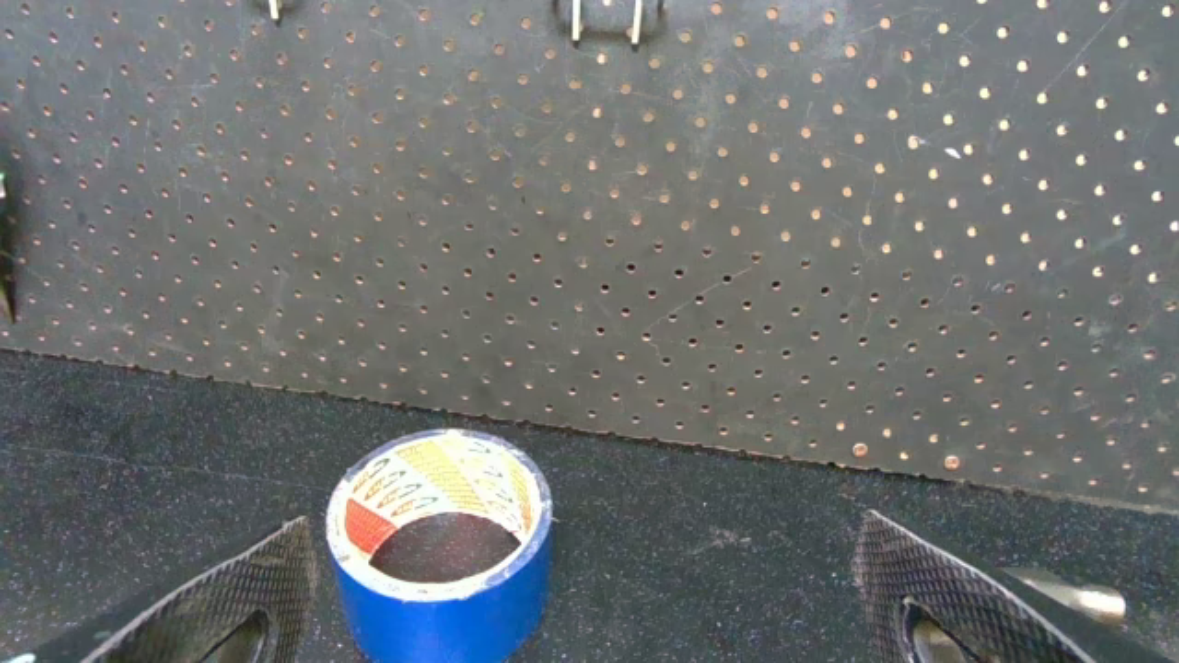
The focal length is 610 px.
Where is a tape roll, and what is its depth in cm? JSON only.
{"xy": [444, 490], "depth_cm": 30.1}
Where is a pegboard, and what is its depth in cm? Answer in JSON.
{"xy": [783, 232], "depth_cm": 30.5}
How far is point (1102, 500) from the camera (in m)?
0.336
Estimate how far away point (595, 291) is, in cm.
33.2
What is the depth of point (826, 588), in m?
0.279
